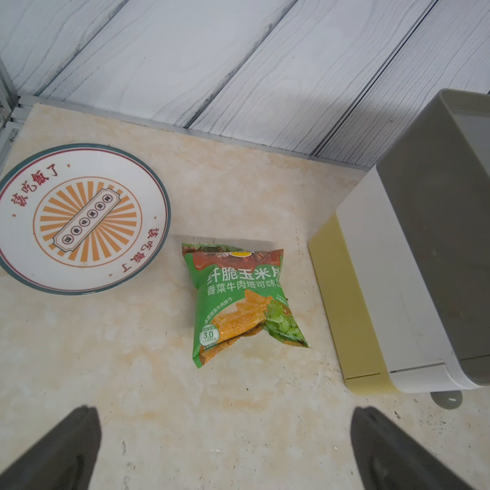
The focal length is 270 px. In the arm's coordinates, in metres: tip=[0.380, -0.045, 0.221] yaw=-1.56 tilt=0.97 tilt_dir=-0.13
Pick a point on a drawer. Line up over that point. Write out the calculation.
Drawer: pixel (477, 237)
Spot straight below the gripper: (174, 414)
Offset right in the picture ~ 0.182 m
Offset up in the picture ~ 0.099 m
Picture right, in the arm's axes = (cos(yaw), sin(yaw)) = (cos(-1.56), sin(-1.56)) = (0.011, -1.000)
Picture up, in the arm's axes = (-sin(yaw), cos(yaw)) = (1.000, 0.011)
Move = offset right * picture right + offset up * picture up = 0.182 * (0.011, -1.000) + 0.099 * (1.000, 0.011) = (0.101, -0.181) m
Target = tip + move = (0.380, -0.045) + (0.101, -0.181) = (0.481, -0.226) m
Distance to move = sqrt(0.101**2 + (-0.181)**2) = 0.207 m
Lined up before moving (within 0.02 m)? 0.207 >= 0.02, so no
